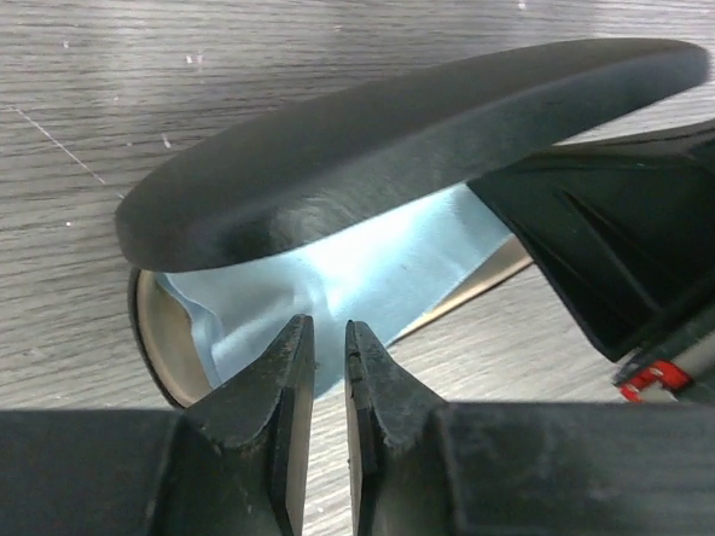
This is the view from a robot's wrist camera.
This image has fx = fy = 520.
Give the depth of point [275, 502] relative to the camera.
71 millimeters

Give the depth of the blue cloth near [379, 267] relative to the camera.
178 millimeters

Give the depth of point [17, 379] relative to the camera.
135 millimeters

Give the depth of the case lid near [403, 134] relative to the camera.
86 millimeters

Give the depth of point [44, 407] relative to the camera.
141 millimeters

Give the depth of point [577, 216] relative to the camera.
160 millimeters

